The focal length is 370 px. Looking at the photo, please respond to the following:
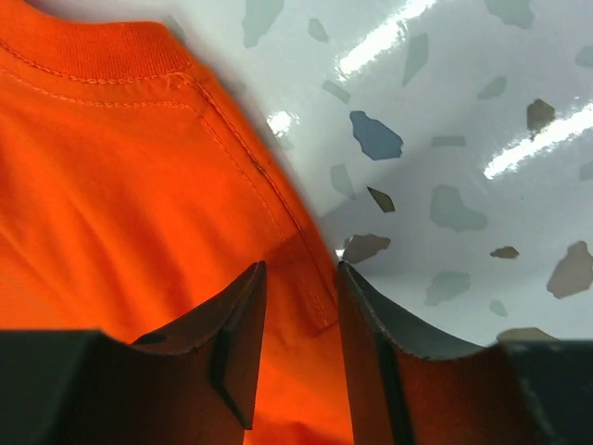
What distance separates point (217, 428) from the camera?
2.93 inches

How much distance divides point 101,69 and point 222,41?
4.8 centimetres

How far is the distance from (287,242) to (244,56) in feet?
0.23

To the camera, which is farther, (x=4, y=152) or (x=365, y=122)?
(x=4, y=152)

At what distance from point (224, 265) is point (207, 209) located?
27mm

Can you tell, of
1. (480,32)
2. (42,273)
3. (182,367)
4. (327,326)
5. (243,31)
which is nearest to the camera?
(182,367)

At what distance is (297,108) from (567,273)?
110 millimetres

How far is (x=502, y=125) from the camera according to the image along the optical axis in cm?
11.2

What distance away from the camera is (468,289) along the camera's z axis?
0.14 metres

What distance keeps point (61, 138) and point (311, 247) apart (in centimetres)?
11.9

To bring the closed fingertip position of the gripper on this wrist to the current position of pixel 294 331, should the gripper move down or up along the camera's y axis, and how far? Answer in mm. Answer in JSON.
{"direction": "down", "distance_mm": 29}

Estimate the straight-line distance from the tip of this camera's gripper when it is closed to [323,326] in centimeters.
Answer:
3.2

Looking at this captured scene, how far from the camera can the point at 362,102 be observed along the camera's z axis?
12.2 cm

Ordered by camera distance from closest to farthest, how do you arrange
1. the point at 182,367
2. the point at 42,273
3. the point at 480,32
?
the point at 182,367 < the point at 480,32 < the point at 42,273

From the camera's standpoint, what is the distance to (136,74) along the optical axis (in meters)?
0.13

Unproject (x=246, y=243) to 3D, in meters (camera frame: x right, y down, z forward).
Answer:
(-0.025, 0.006, 0.156)

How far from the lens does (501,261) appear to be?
13.0 cm

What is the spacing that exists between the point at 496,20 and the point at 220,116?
0.305 feet

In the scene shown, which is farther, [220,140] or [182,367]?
[220,140]

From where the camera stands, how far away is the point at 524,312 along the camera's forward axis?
0.14m

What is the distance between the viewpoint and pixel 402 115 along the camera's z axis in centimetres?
12.0

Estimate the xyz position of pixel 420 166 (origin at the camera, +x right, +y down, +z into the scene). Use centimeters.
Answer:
(4.0, -2.1, 12.5)

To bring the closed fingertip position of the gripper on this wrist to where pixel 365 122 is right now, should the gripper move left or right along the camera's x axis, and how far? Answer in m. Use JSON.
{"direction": "right", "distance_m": 0.022}

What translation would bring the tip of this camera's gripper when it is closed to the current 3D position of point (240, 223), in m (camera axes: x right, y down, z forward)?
(-0.025, -0.020, 0.004)

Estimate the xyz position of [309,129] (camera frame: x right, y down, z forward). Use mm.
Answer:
(2, -36, 132)

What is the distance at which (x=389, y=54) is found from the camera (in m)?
0.11

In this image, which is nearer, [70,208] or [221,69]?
[221,69]
